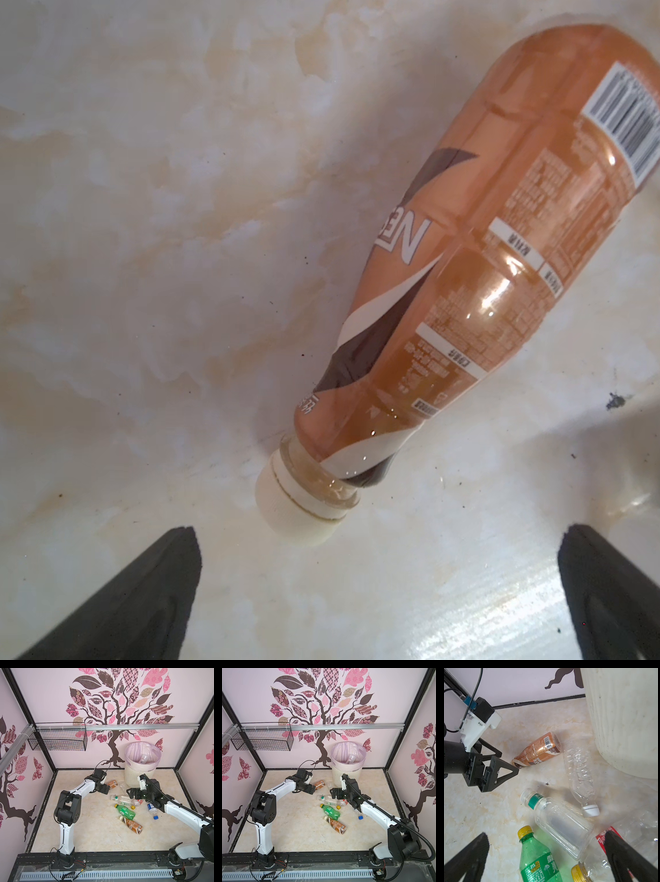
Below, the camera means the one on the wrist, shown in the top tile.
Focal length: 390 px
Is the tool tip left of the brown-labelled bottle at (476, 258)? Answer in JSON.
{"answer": true}

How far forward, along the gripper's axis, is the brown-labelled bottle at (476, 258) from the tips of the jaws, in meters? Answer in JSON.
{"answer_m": 0.037}

